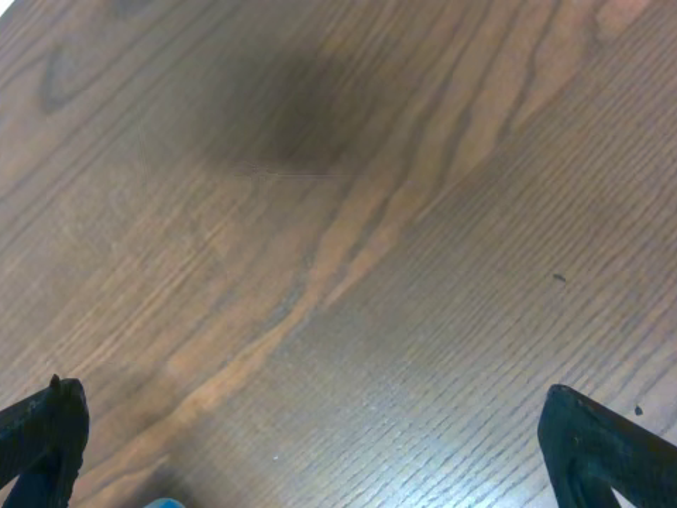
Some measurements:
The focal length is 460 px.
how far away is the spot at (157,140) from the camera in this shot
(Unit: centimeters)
31.0 centimetres.
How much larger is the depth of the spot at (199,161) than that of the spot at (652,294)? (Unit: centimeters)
5.4 centimetres.
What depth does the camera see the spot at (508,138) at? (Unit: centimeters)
26.9 centimetres.
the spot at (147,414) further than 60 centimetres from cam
No.
